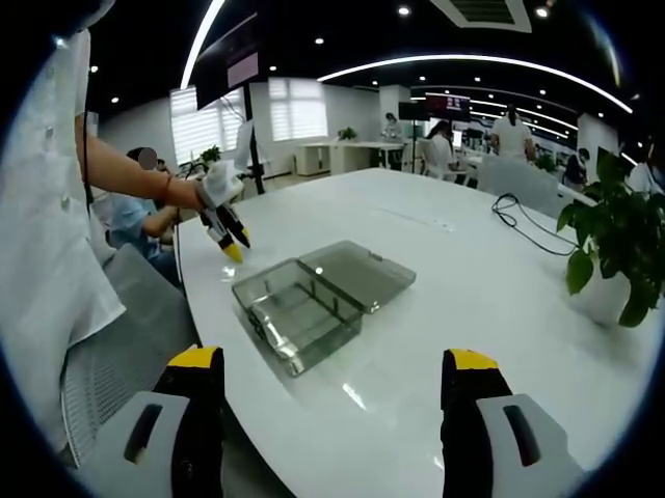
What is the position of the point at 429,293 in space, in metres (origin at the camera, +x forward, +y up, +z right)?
(0.326, -0.063, 0.155)

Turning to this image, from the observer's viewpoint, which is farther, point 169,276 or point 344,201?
point 169,276

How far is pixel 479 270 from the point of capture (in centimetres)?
36.2

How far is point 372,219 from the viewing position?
588 millimetres

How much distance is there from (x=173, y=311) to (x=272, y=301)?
0.586 feet

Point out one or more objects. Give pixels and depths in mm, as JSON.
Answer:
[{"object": "box", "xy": [302, 312], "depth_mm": 310}]

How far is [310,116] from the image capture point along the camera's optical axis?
488.1cm

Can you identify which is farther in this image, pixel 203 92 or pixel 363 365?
pixel 203 92

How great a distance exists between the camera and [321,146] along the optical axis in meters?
4.51

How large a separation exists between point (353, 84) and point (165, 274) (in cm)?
667.6

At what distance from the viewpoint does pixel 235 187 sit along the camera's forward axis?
0.37 meters

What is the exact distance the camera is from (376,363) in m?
0.23

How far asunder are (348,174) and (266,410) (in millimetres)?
1135

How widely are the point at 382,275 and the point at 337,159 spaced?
13.179ft

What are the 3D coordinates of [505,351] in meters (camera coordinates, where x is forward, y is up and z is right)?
(0.206, -0.131, 0.232)

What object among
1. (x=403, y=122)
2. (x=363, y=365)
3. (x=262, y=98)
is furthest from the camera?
(x=262, y=98)

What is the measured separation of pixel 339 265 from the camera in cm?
36.7

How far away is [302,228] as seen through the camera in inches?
22.17
